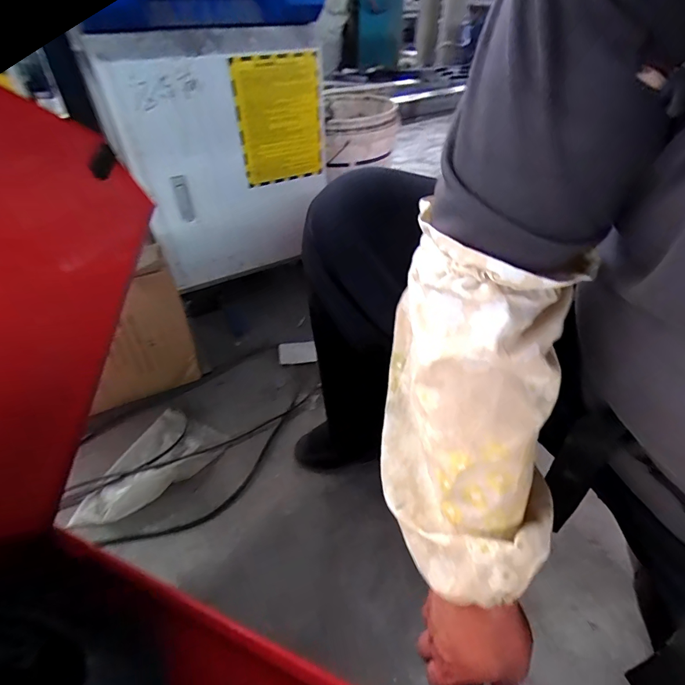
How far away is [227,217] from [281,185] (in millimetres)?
140

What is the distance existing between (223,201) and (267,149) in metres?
0.143

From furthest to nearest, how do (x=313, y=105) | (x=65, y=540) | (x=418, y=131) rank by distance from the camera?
(x=418, y=131), (x=313, y=105), (x=65, y=540)

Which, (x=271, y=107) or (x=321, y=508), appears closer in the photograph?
(x=321, y=508)

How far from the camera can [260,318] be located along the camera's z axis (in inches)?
38.20

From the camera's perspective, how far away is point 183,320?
75.2 cm

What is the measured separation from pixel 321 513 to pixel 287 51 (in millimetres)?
814

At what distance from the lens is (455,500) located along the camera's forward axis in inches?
10.91

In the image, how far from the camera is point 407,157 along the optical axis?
1.944 meters

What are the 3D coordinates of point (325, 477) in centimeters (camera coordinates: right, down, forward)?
(-2.9, 23.2, 66.4)

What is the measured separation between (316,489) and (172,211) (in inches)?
23.62

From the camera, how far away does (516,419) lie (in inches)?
9.84

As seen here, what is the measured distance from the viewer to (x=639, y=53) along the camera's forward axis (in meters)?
0.150

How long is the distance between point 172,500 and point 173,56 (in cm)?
73.3

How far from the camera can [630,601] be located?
1.758 feet

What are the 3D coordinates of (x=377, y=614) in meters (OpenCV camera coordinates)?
(0.047, 0.366, 0.519)

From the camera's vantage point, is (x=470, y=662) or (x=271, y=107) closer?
(x=470, y=662)

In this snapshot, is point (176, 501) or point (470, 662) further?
point (176, 501)

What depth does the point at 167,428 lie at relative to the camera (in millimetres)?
726

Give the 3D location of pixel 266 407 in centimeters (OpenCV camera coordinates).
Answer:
(-15.2, 12.9, 77.1)

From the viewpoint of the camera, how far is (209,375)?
0.839 meters

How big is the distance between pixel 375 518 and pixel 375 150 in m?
0.887

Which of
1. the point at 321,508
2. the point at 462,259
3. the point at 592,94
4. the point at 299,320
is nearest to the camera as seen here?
the point at 592,94
